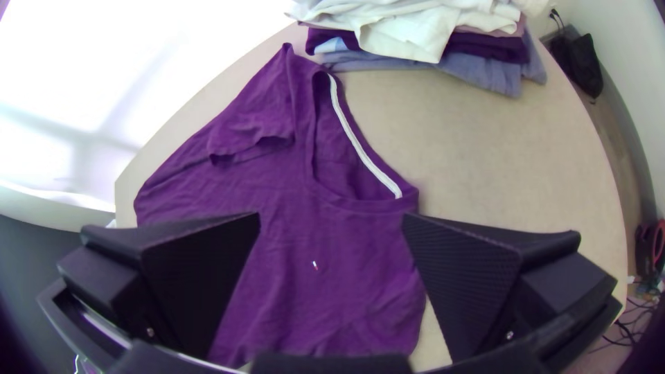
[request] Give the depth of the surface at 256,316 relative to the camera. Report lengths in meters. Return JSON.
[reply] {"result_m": 0.287}
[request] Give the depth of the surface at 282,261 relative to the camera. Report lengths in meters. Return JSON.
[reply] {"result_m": 0.300}
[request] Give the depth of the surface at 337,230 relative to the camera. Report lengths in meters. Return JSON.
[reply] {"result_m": 0.284}
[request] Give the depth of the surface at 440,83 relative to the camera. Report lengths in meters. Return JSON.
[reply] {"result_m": 0.281}
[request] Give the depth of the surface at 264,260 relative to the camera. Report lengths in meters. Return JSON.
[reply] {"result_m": 0.311}
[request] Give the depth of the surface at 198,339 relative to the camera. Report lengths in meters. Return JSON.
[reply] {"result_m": 0.052}
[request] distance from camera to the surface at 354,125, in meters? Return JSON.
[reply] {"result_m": 0.310}
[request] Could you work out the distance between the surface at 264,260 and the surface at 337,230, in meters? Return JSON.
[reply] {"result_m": 0.122}
